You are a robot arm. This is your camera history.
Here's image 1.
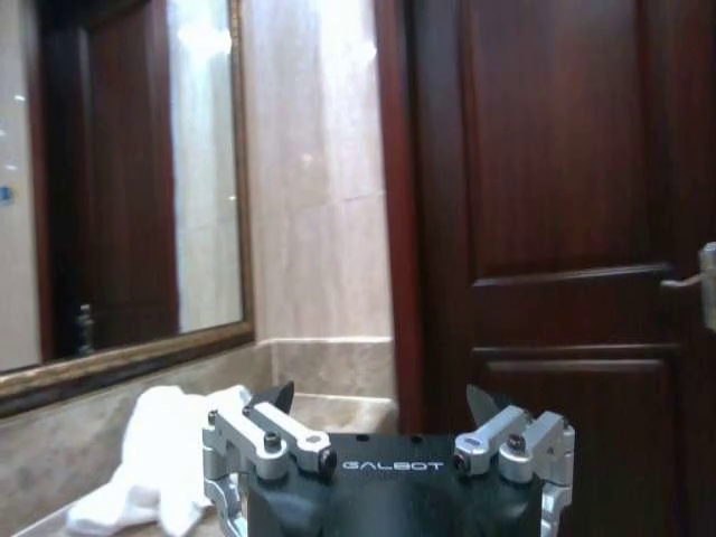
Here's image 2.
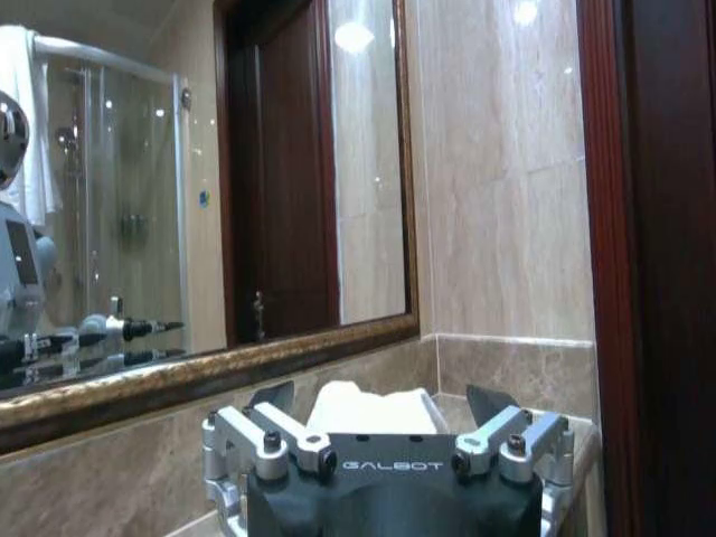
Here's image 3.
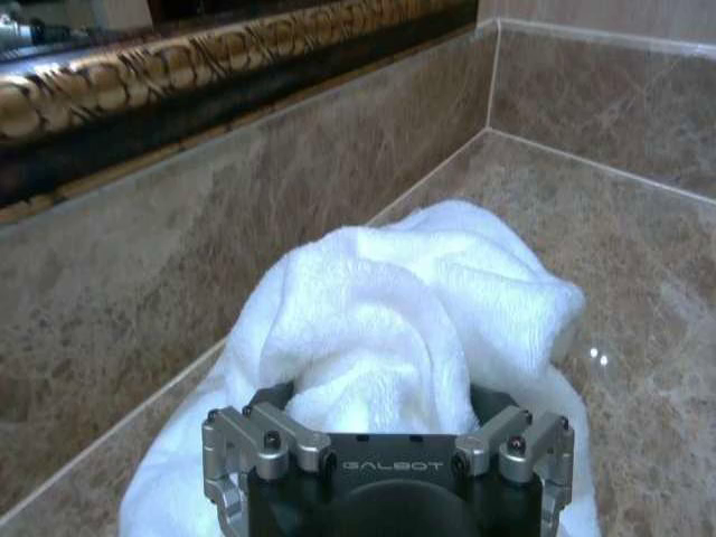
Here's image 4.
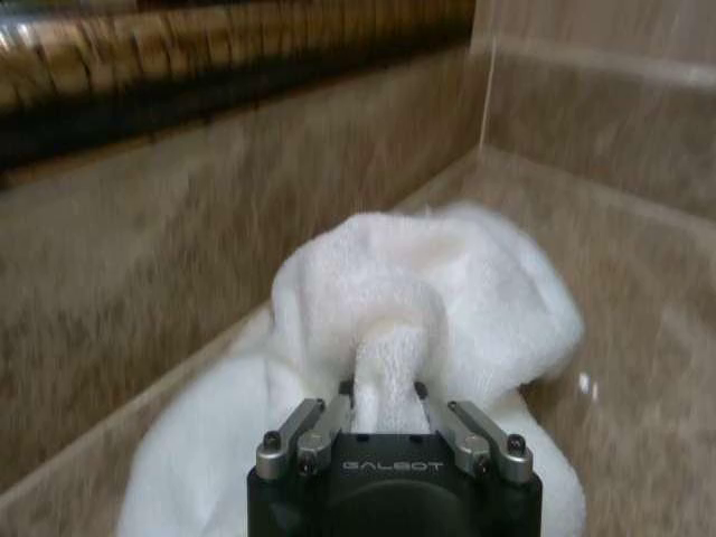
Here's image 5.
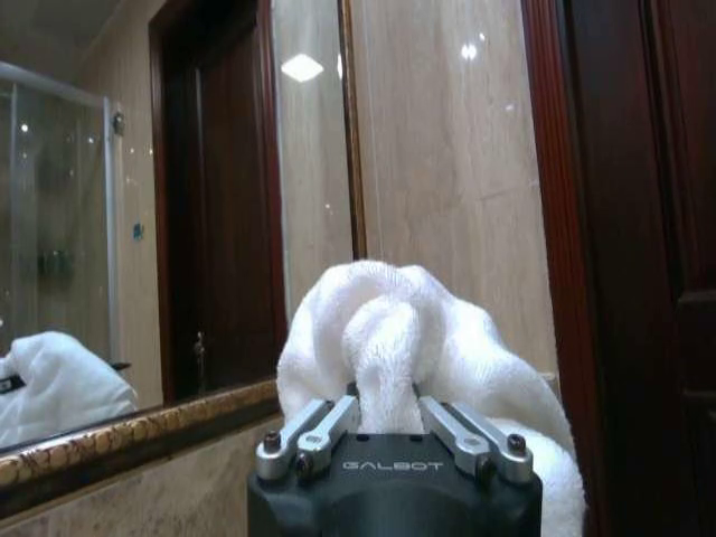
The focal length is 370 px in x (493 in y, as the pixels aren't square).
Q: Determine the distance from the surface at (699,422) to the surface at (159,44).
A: Measured in 3D, the distance from the surface at (699,422) to the surface at (159,44) is 2.106 meters.
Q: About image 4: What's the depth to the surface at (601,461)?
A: The estimated depth of the surface at (601,461) from the camera is 0.249 meters.
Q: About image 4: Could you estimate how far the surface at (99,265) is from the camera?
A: The surface at (99,265) appears at a camera distance of 0.222 meters.
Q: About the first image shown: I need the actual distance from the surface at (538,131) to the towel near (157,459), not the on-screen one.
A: The segment joining the surface at (538,131) and the towel near (157,459) has a length of 0.976 meters.
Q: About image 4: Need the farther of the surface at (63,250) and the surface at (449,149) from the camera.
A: Of the surface at (63,250) and the surface at (449,149), the one with the larger depth is the surface at (449,149).
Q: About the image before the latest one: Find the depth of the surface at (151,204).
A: In camera coordinates, the surface at (151,204) has a depth of 0.236 meters.
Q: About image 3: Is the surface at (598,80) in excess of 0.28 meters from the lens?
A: Yes
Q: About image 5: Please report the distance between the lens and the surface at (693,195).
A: The depth at the surface at (693,195) is 0.677 meters.
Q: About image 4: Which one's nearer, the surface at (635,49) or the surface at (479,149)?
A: Between the surface at (635,49) and the surface at (479,149), the one more in the foreground is the surface at (635,49).
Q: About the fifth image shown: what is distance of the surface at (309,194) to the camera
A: The distance between the camera and the surface at (309,194) comes out to 1.118 meters.
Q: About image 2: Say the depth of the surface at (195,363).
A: The range from the camera to the surface at (195,363) is 0.505 meters.
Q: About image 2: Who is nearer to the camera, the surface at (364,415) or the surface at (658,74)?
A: Depth-wise, of the surface at (364,415) and the surface at (658,74), the nearer is the surface at (364,415).
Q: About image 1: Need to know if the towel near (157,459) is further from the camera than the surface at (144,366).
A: No
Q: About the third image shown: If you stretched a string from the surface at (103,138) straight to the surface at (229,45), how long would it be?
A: A string stretched from the surface at (103,138) to the surface at (229,45) would measure 0.081 meters.
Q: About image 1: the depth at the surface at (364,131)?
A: The z-distance from the camera to the surface at (364,131) is 1.008 meters.
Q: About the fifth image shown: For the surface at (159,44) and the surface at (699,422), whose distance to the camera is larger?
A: Of the surface at (159,44) and the surface at (699,422), the one farther from the camera is the surface at (159,44).
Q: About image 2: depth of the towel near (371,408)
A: The camera sees the towel near (371,408) at a depth of 0.539 meters.
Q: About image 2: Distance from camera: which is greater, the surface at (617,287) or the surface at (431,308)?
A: Of the surface at (617,287) and the surface at (431,308), the one with the larger depth is the surface at (431,308).
